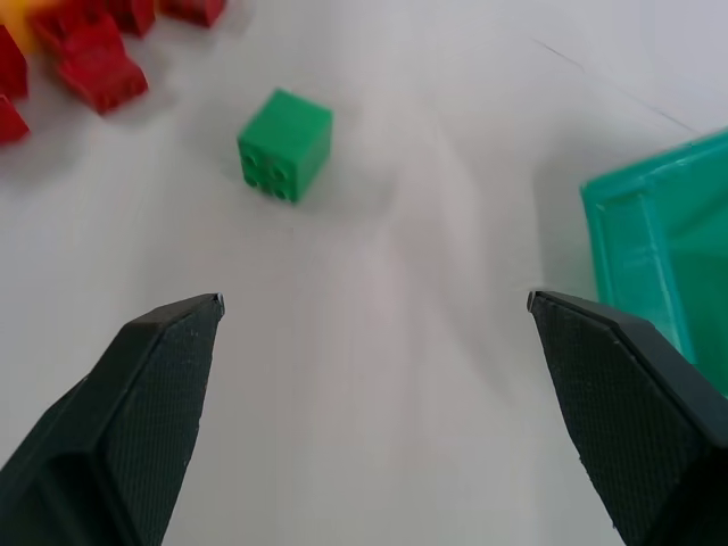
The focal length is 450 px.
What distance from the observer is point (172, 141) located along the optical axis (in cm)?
22.8

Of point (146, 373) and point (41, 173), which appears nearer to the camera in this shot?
point (146, 373)

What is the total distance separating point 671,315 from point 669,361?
0.463ft

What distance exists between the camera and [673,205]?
0.197 m

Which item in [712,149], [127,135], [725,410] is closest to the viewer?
[725,410]

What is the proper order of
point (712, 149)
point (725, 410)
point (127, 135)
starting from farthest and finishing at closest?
1. point (127, 135)
2. point (712, 149)
3. point (725, 410)

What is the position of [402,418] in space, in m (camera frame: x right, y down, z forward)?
(0.018, 0.061, 0.186)

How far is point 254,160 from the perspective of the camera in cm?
20.7

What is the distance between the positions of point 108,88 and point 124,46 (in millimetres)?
48

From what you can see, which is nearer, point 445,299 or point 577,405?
point 577,405

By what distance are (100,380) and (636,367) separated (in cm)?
7.8

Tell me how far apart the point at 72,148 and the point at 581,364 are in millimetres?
240

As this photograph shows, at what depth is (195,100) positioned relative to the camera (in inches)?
9.55

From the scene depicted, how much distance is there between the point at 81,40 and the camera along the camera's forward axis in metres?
0.228

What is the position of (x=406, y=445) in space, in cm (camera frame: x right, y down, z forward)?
(2.0, 7.0, 18.0)

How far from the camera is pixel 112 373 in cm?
6.5

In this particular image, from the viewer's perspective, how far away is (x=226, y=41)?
10.51 inches

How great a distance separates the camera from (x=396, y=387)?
0.192 metres

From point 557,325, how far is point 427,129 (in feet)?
0.626

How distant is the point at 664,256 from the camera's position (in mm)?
189

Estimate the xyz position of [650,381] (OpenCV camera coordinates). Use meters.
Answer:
(0.042, 0.016, 0.063)

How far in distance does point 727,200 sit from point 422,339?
0.464ft

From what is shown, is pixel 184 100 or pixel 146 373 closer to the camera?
pixel 146 373
